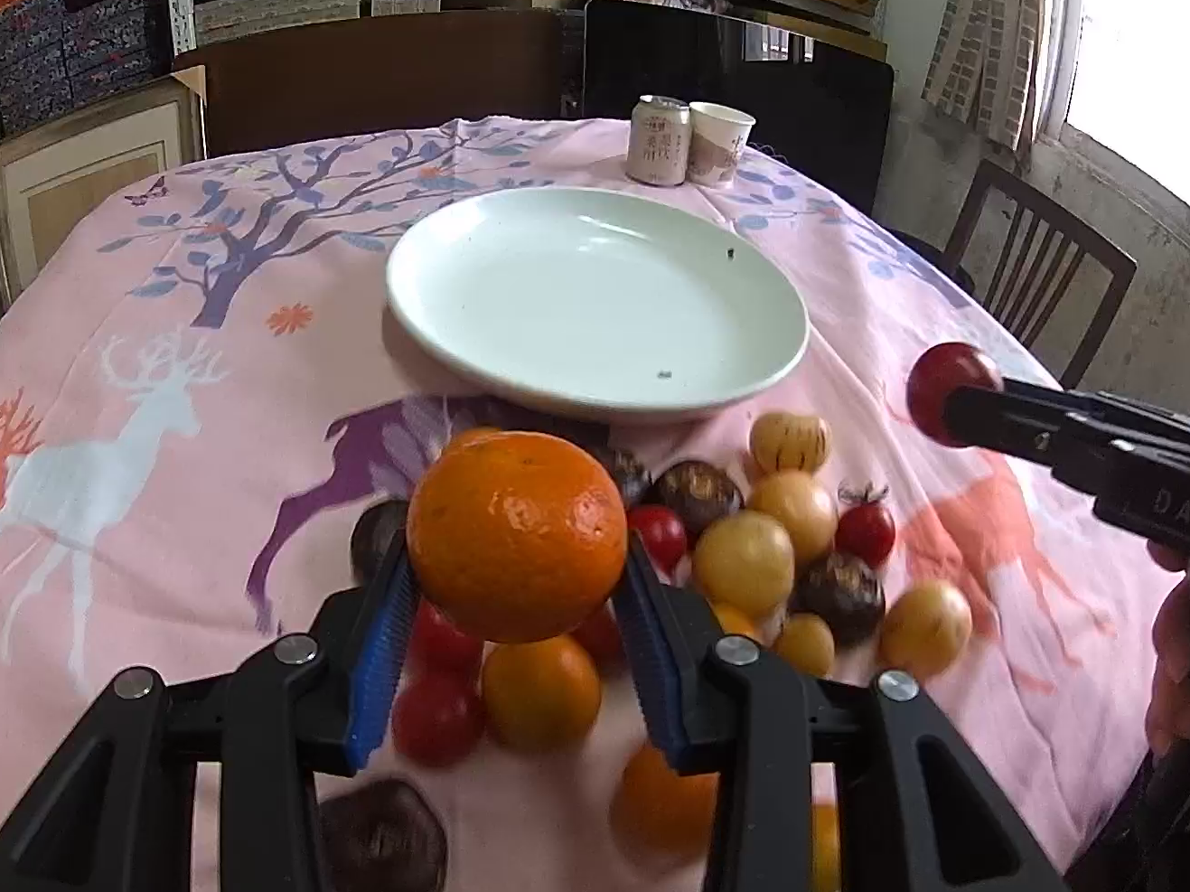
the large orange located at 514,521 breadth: 4 centimetres
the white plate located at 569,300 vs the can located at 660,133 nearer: The white plate
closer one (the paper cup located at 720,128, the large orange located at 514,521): The large orange
